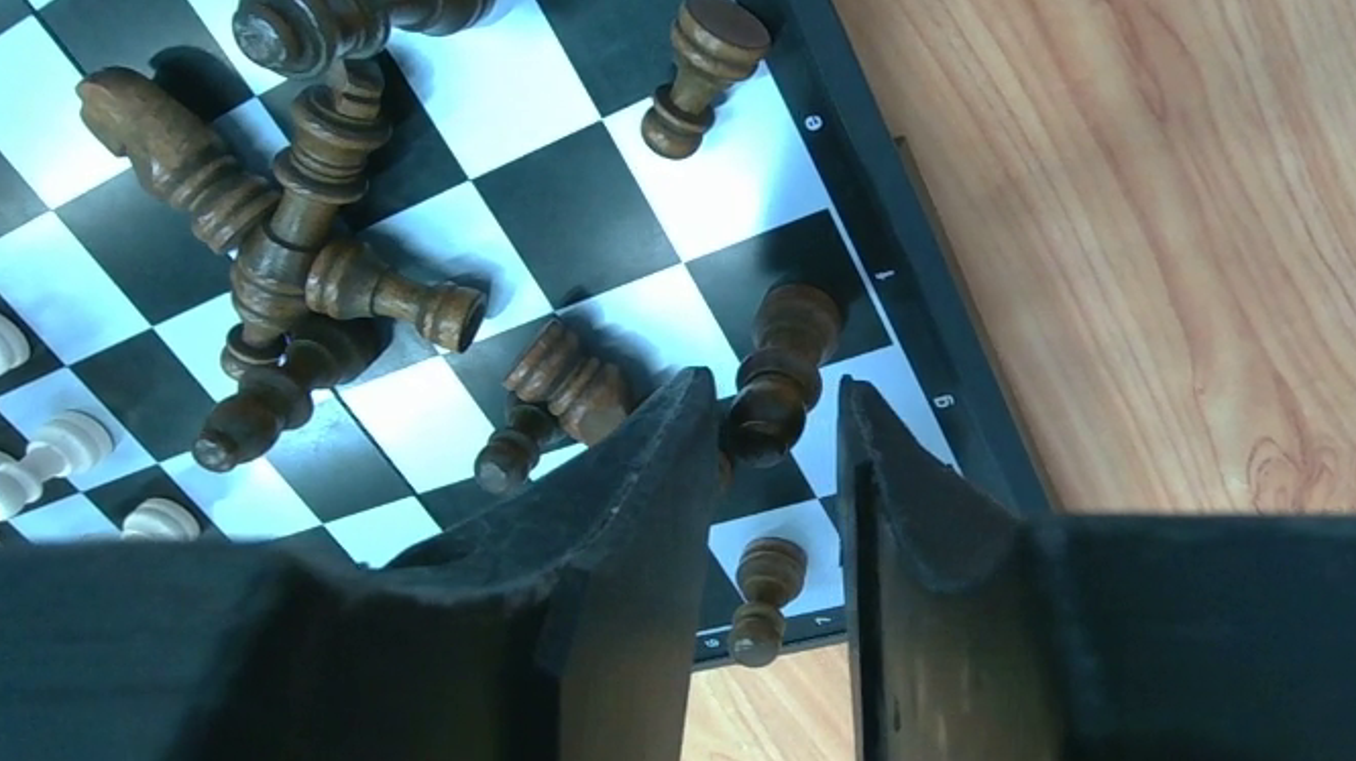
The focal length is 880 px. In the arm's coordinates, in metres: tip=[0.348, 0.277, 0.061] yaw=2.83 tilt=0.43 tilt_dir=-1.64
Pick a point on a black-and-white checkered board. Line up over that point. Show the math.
Black-and-white checkered board: at (526, 198)
Going straight down, the gripper lands at: (773, 389)
Offset right in the picture: about -0.053 m
Offset up in the picture: about 0.022 m
Picture right, in the arm's axes = (cos(yaw), sin(yaw)) = (cos(2.83), sin(2.83)) = (-0.952, 0.307)
Picture up, in the arm's axes = (-sin(yaw), cos(yaw)) = (-0.307, -0.952)
Move = offset right * picture right + offset up * picture up = -0.053 * (-0.952, 0.307) + 0.022 * (-0.307, -0.952) = (0.044, -0.037) m
New position = tip + move = (0.348, 0.277) + (0.044, -0.037) = (0.392, 0.240) m
Distance to move = sqrt(0.044^2 + (-0.037)^2) = 0.057 m
Lined up before moving (within 0.02 m)? 0.057 >= 0.02, so no
